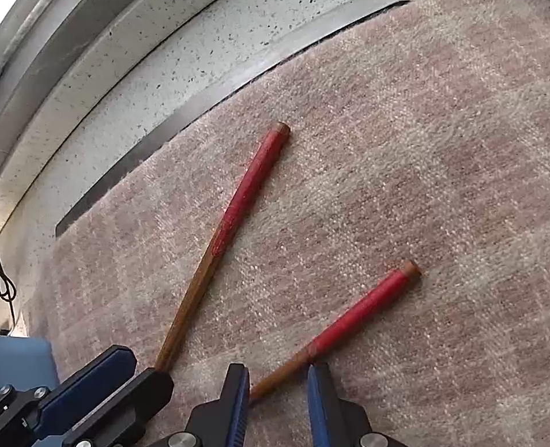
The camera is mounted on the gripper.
The spot at <356, 96> or the spot at <56, 98>, which one's closer?
Answer: spot at <356, 96>
Distance between the spot at <356, 96> and the spot at <56, 98> please
Use millimetres. No need to be exact. Just the number.
Answer: 292
Kindly provide the distance between the spot at <535, 323> and the spot at <117, 315>. Use millimetres. No need to be exact. Just the number.
Answer: 196
camera to the spot at <208, 341> distance pls
Use millimetres. No need to be exact. Just the number.
Answer: 148
Who's closer to the camera, the spot at <459, 288> or the spot at <110, 33>?
Answer: spot at <459, 288>
Compute the depth of the spot at <117, 315> in camera coordinates. Use millimetres. No need to be exact. Just the number.
Answer: 180
How far away from the viewer does the spot at <535, 323> sit (millimetres)? No need to be exact. Just the number.
Answer: 88
How much is the distance from the spot at <208, 341> to the spot at <110, 33> (millimetres)? No need to be exact. Just the number.
Answer: 265
